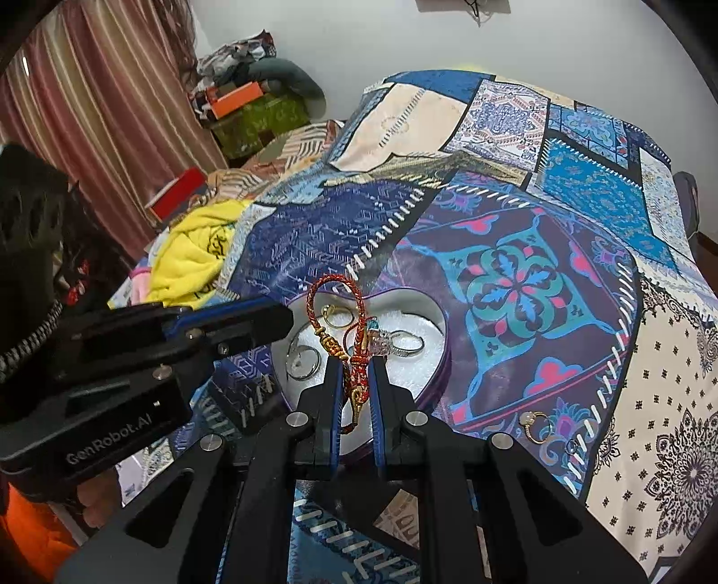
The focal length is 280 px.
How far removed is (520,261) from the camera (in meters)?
0.166

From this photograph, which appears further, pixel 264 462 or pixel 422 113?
pixel 422 113

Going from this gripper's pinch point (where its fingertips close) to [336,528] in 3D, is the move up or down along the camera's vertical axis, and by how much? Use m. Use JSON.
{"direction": "down", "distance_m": 0.084}

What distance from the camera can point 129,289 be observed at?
0.700 meters

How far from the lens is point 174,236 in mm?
445

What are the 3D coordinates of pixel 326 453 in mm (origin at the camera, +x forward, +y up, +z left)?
(69, -44, 7)

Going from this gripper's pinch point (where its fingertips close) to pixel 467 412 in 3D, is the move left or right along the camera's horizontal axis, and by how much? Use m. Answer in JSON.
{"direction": "right", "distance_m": 0.066}

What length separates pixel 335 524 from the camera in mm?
109

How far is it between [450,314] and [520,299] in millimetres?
49

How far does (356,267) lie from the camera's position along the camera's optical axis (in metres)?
0.206

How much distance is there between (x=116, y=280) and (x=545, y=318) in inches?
73.28

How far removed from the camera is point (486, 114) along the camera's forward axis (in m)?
0.420

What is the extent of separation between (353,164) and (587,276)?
0.387 m

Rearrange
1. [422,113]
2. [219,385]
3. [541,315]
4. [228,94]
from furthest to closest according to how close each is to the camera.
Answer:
[228,94] → [422,113] → [219,385] → [541,315]

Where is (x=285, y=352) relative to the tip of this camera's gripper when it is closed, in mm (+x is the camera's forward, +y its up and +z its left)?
(30, 4, 39)

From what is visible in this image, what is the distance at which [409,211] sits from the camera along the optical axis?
0.755 ft

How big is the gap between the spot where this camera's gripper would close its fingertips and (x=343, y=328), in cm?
3.9

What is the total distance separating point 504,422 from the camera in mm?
130

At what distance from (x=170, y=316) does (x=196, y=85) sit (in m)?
2.149

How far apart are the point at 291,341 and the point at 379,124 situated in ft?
1.527

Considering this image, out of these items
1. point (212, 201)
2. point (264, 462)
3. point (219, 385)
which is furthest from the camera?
point (212, 201)

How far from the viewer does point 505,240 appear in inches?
7.09

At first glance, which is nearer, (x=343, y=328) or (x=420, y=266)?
(x=343, y=328)

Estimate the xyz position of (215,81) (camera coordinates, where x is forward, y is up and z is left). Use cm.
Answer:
(107.2, 122.0, 75.9)

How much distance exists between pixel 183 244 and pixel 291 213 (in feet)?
0.844

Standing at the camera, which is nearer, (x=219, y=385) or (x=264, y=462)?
(x=264, y=462)

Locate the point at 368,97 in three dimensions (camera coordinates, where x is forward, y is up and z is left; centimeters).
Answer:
(49.8, 44.2, -4.0)
